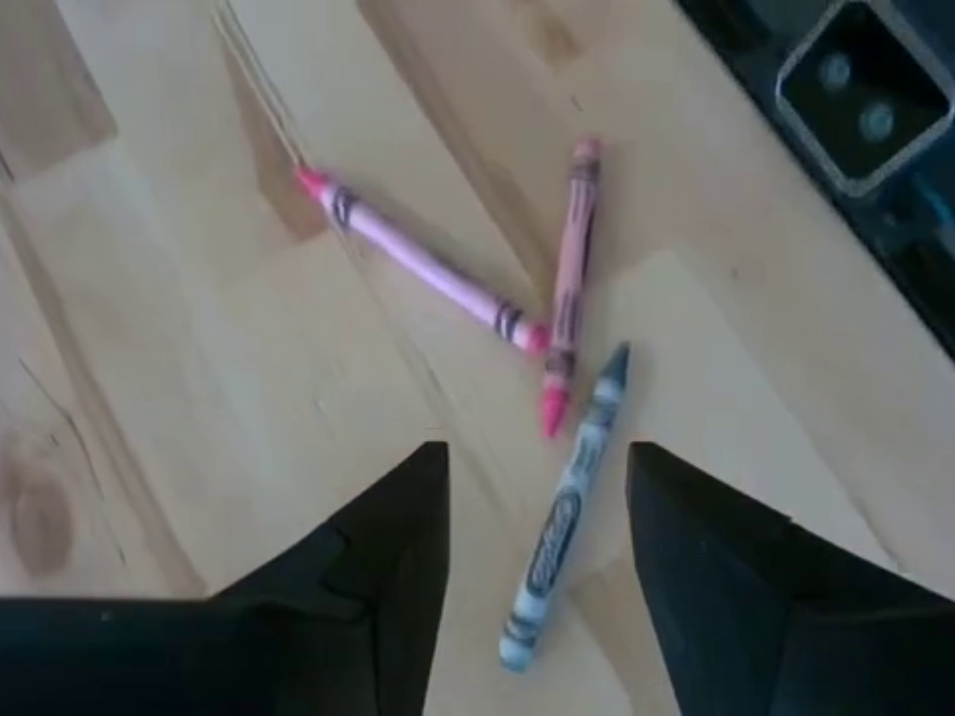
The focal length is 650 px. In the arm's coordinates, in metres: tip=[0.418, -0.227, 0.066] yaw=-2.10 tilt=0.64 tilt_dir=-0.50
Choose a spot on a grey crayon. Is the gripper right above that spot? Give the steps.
Grey crayon: at (564, 506)
Where the gripper would land: (531, 507)
Gap right in the picture: about 0.008 m
Gap up in the picture: about 0.000 m
Picture right, in the arm's axes = (cos(yaw), sin(yaw)) = (cos(-2.10), sin(-2.10)) = (-0.505, -0.863)
Picture up, in the arm's axes = (-sin(yaw), cos(yaw)) = (0.863, -0.505)
Move = gap right * picture right + gap up * picture up = 0.008 * (-0.505, -0.863) + 0.000 * (0.863, -0.505) = (-0.004, -0.007) m
Goal = tip + move = (0.418, -0.227) + (-0.004, -0.007) = (0.414, -0.234) m
Length of the move = sqrt((-0.004)^2 + (-0.007)^2) = 0.008 m
Lined up (within 0.02 m)? 0.008 < 0.02, so yes
